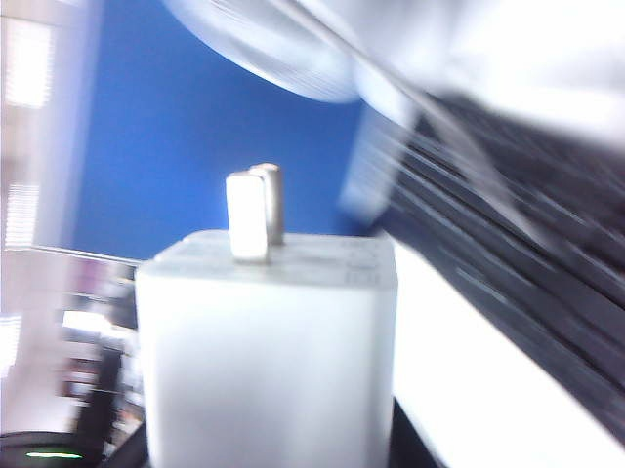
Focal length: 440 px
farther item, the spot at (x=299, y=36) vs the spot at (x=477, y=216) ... The spot at (x=299, y=36).
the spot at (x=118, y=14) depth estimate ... 506 mm.
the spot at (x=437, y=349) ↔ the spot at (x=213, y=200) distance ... 350 mm.
